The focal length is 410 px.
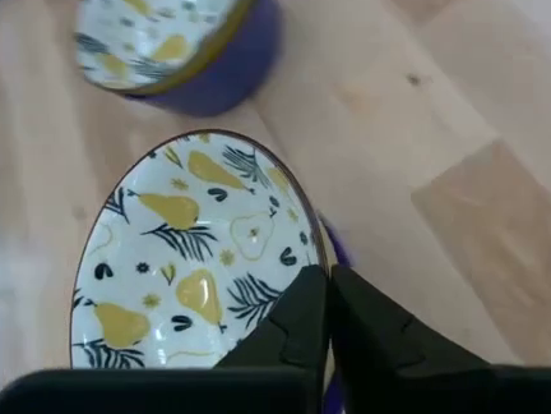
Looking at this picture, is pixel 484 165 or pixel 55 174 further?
pixel 55 174

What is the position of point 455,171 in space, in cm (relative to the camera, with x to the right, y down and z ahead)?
(8.1, -1.6, 18.3)

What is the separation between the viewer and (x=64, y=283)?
11.11 inches

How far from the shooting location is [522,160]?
171mm

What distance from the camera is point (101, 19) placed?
0.258m

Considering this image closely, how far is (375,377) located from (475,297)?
0.119 meters

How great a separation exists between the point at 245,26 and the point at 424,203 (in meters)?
0.122

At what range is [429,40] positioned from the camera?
0.206 m

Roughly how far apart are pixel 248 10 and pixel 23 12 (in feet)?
1.082

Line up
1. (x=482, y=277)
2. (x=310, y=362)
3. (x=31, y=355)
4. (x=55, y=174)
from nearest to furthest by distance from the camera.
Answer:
(x=310, y=362) < (x=482, y=277) < (x=31, y=355) < (x=55, y=174)

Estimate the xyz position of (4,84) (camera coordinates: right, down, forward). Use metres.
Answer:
(-0.252, -0.113, 0.393)

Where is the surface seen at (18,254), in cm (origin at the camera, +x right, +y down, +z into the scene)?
(-19.2, 3.6, 31.4)

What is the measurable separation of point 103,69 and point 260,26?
0.095 meters

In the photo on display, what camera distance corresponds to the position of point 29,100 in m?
0.365

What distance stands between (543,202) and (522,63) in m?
0.066

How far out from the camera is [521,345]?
0.153 m

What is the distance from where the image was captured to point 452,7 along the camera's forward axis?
20.5cm

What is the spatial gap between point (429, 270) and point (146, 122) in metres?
0.209

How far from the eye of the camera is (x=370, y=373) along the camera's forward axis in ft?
0.226

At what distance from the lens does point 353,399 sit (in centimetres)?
7.9

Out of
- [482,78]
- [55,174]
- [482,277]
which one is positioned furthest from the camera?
[55,174]

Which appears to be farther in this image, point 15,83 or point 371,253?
point 15,83

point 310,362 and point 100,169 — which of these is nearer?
point 310,362
